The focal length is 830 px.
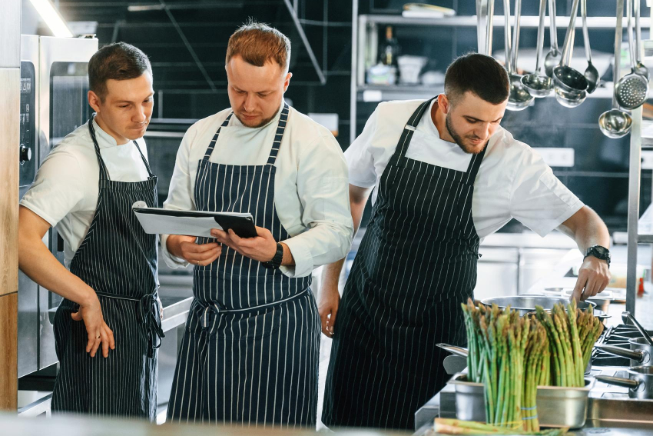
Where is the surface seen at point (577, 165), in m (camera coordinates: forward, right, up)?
(6.81, 2.05, 0.43)

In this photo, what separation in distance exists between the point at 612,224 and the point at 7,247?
18.2ft

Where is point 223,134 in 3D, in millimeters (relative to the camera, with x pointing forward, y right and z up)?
(2270, -281, 227)

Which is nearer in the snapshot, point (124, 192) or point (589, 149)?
point (124, 192)

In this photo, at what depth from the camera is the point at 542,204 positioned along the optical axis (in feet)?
8.40

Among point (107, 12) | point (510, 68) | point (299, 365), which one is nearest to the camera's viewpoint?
point (299, 365)

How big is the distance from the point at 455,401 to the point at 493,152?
3.30ft

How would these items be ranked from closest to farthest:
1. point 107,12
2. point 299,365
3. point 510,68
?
point 299,365, point 510,68, point 107,12

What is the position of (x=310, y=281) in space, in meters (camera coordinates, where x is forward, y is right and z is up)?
(2.31, -0.04, -0.17)

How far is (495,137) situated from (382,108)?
380 millimetres

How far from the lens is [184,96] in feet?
23.5

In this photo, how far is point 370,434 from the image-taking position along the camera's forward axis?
1.40 ft

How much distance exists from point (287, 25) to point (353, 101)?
39.0 inches

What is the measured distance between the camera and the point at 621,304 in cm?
334

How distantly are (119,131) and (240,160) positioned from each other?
1.24 ft

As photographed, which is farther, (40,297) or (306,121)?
(40,297)

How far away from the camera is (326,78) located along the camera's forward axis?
276 inches

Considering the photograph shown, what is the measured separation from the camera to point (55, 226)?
2.40m

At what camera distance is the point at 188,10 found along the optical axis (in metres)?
5.82

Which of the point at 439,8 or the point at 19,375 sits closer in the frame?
the point at 19,375

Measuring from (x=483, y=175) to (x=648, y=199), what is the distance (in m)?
4.76

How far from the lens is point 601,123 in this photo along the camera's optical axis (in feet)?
10.9

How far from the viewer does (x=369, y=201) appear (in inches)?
283
